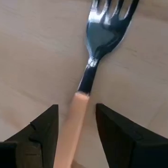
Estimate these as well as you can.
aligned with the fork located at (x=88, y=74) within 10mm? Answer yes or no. no
